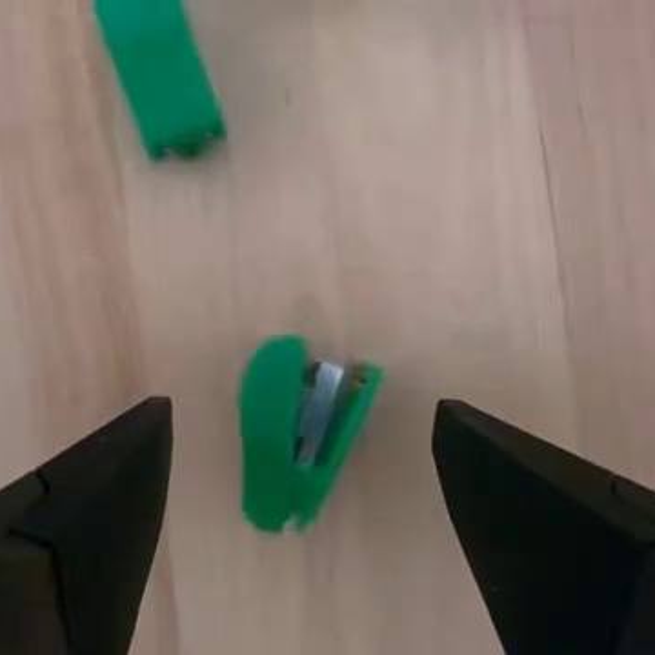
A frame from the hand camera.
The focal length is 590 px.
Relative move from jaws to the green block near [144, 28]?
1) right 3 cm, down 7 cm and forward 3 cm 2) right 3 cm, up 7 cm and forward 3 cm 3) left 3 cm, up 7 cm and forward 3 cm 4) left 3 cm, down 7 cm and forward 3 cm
3
